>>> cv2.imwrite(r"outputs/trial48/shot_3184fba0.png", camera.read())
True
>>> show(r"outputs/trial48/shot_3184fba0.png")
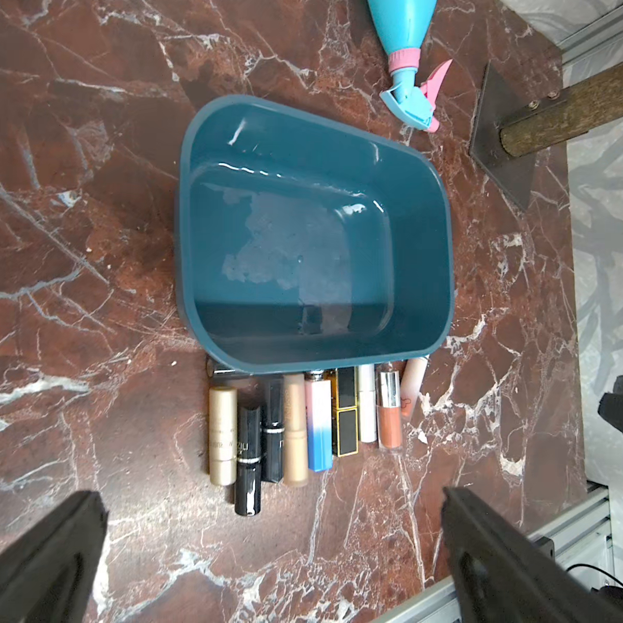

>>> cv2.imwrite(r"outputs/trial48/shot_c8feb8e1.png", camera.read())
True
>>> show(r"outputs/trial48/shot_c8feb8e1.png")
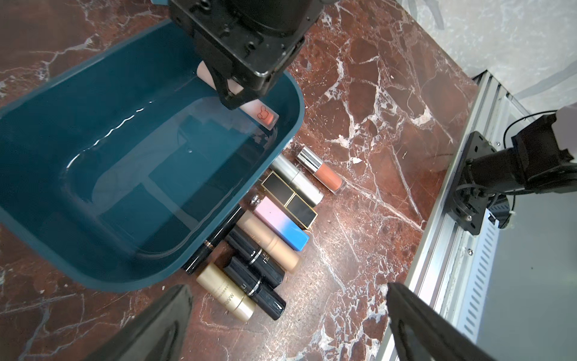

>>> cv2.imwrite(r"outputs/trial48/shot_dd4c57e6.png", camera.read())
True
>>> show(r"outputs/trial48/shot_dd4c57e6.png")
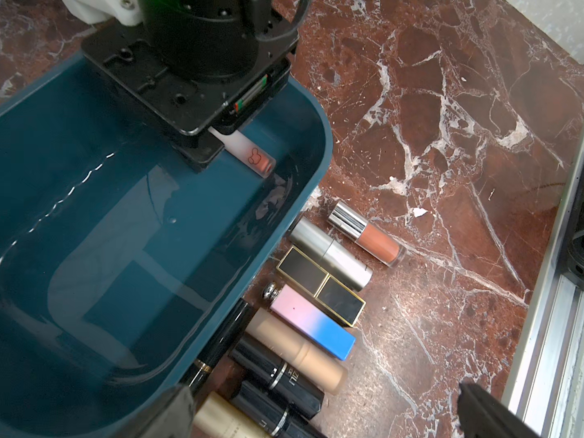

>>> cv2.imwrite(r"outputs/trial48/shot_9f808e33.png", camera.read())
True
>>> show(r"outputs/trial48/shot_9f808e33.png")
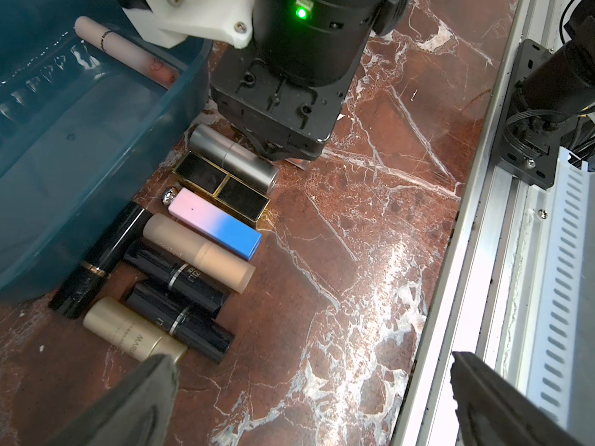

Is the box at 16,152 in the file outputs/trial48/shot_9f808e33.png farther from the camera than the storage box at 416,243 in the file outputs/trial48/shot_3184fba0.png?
No.

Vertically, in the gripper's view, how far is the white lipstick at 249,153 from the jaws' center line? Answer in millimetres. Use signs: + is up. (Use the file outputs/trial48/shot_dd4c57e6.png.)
45

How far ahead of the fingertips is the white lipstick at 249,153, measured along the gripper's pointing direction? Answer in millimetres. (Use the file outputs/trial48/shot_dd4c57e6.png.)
186

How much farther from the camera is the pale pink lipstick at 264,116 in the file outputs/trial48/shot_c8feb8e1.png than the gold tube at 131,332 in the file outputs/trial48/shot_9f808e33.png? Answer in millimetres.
66

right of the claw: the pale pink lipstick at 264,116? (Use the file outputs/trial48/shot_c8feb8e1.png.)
No.

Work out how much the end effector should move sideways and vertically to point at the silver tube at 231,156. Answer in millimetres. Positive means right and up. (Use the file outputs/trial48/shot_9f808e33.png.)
(-65, 16)

